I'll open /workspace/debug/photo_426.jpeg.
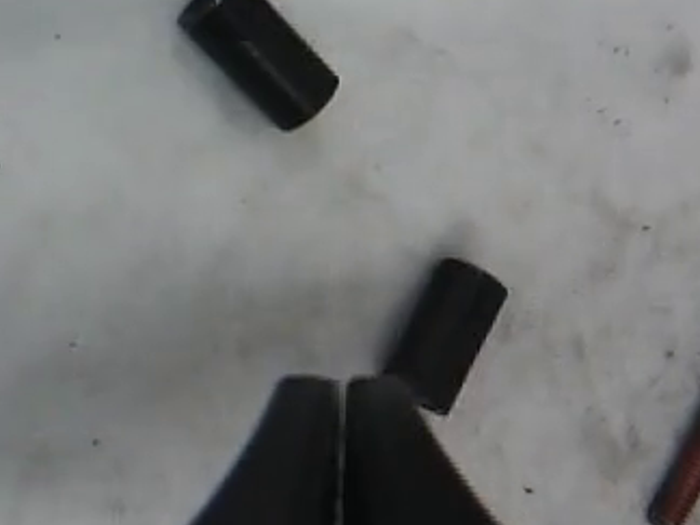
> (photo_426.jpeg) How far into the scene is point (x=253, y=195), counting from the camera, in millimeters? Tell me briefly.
Depth: 241 millimeters.
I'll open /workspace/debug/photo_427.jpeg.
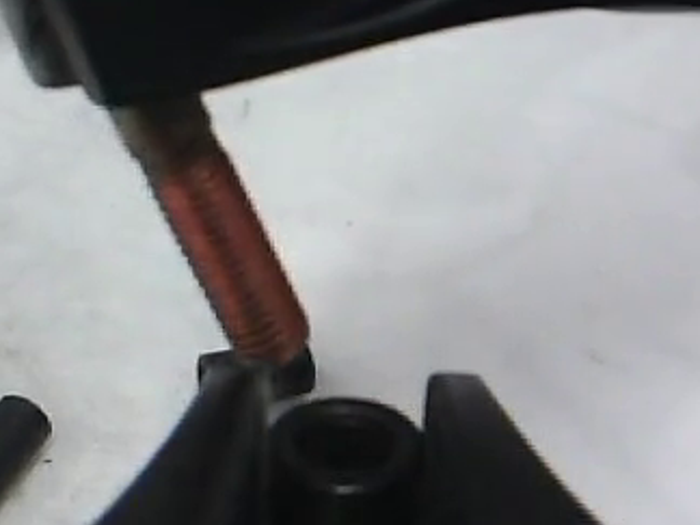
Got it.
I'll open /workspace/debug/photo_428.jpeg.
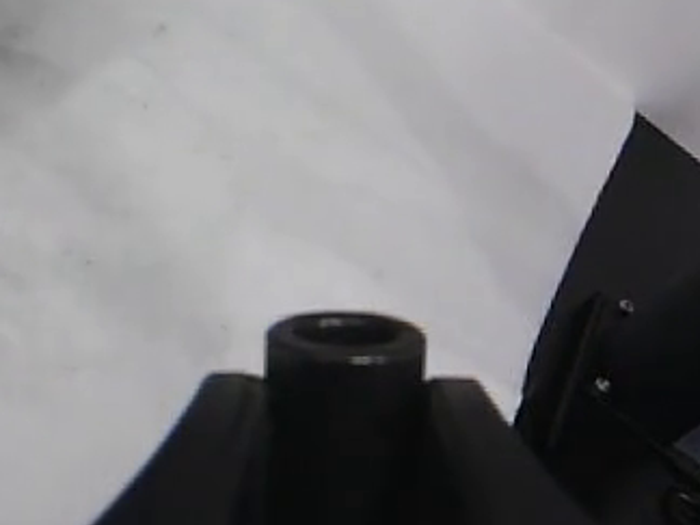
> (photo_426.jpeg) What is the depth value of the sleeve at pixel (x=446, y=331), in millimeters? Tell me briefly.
About 252 millimeters.
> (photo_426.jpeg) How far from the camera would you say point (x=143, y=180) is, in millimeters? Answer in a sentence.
Its depth is about 227 millimeters.
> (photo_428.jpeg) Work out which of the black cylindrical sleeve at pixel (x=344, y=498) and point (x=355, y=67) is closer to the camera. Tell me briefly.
the black cylindrical sleeve at pixel (x=344, y=498)
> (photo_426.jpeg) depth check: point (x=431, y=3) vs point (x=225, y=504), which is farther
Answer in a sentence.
Point (x=431, y=3) is deeper.
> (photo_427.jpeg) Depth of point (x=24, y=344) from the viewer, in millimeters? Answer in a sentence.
The depth is 335 millimeters.
